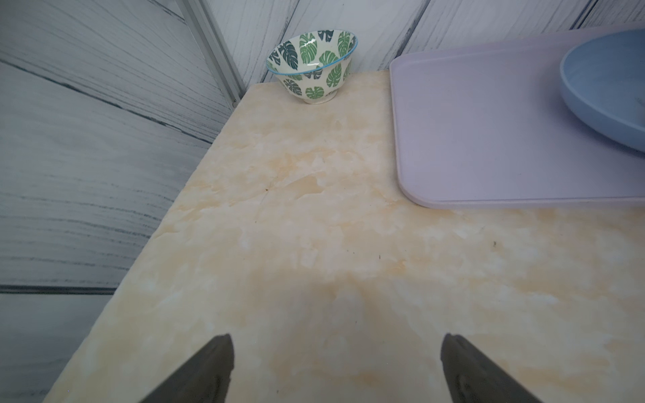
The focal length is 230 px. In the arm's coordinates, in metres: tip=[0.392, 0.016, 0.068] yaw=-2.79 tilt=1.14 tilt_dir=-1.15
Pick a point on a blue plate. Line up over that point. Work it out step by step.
Blue plate: at (585, 69)
Where the gripper would land: (343, 360)
Offset right in the image: about 0.269 m
Offset up in the image: about 0.243 m
Image right, in the arm's axes = (cos(yaw), sin(yaw)) = (cos(-2.79), sin(-2.79)) = (-0.939, -0.344)
Image up, in the arm's axes = (-sin(yaw), cos(yaw)) = (0.344, -0.939)
Move = offset right * image right + offset up * image up = 0.269 * (-0.939, -0.344) + 0.243 * (0.344, -0.939) = (-0.169, -0.321) m
Goal = tip + move = (0.392, 0.016) + (-0.169, -0.321) = (0.223, -0.305) m
Length of the move = sqrt((-0.169)^2 + (-0.321)^2) = 0.363 m
Already lined up (within 0.02 m)? 0.363 >= 0.02, so no
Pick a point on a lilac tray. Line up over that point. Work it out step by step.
Lilac tray: at (493, 144)
Where the gripper would land: (343, 360)
Offset right in the image: about 0.151 m
Offset up in the image: about 0.163 m
Image right, in the arm's axes = (cos(yaw), sin(yaw)) = (cos(-2.79), sin(-2.79)) = (-0.939, -0.344)
Image up, in the arm's axes = (-sin(yaw), cos(yaw)) = (0.344, -0.939)
Move = offset right * image right + offset up * image up = 0.151 * (-0.939, -0.344) + 0.163 * (0.344, -0.939) = (-0.086, -0.205) m
Goal = tip + move = (0.392, 0.016) + (-0.086, -0.205) = (0.306, -0.189) m
Length of the move = sqrt((-0.086)^2 + (-0.205)^2) = 0.222 m
Already lined up (within 0.02 m)? 0.222 >= 0.02, so no
